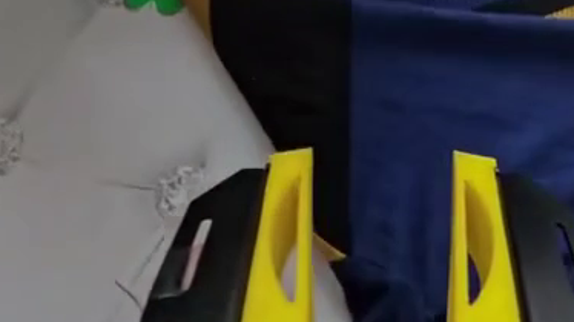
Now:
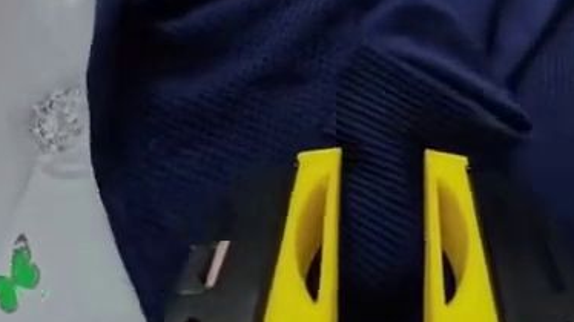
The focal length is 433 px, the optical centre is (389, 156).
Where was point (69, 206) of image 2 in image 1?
out of view
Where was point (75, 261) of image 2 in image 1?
out of view
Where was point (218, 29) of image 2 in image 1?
out of view
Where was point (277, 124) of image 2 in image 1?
out of view
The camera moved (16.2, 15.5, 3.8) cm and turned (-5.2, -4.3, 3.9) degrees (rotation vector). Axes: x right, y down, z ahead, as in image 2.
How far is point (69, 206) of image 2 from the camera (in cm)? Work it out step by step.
In image 1: out of view, so can't triangulate
Depth by eye: about 18.4 cm
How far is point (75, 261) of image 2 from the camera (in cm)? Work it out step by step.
In image 1: out of view, so can't triangulate
Depth by eye: about 17.8 cm
